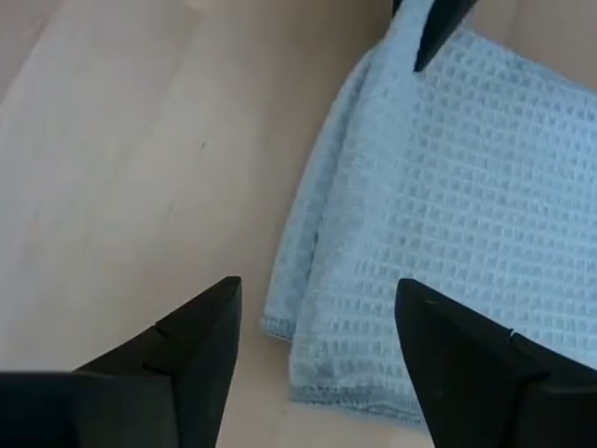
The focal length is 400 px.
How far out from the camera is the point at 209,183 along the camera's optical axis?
157mm

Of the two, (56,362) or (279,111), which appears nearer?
(56,362)

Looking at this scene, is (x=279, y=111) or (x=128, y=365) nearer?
(x=128, y=365)

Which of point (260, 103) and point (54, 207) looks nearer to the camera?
point (54, 207)

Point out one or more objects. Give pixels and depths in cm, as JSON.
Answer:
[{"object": "towel", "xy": [468, 212], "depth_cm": 18.2}]

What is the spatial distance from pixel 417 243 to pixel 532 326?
0.072 meters

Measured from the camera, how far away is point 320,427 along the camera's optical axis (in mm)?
160

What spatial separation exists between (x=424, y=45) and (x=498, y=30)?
6.9 cm

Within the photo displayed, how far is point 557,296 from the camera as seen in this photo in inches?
7.66

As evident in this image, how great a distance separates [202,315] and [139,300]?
76mm

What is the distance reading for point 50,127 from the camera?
140mm

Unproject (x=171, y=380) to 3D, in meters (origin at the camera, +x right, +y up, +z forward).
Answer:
(-0.018, -0.022, 0.056)

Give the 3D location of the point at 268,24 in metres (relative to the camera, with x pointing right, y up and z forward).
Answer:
(-0.013, 0.086, 0.173)

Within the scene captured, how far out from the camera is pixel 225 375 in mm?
85

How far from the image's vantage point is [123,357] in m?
0.062

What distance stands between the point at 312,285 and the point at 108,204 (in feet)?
0.266

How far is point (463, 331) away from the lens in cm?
7.3

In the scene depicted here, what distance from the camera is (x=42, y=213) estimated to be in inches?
5.37
